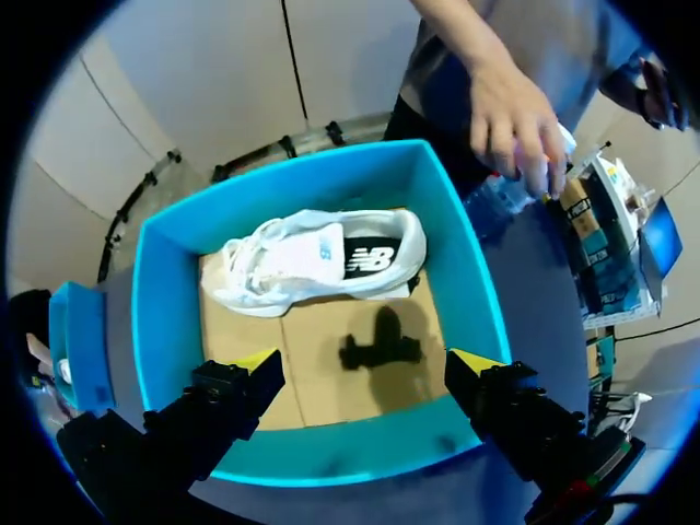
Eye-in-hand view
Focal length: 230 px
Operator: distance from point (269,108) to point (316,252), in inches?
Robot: I'd say 51.4in.
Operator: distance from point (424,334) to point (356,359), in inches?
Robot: I'd say 3.8in.
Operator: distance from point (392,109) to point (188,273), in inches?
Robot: I'd say 63.4in.
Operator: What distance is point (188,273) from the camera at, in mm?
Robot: About 284mm from the camera.
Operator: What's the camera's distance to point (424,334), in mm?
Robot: 292mm or so.
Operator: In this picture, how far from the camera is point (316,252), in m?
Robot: That's 0.224m.
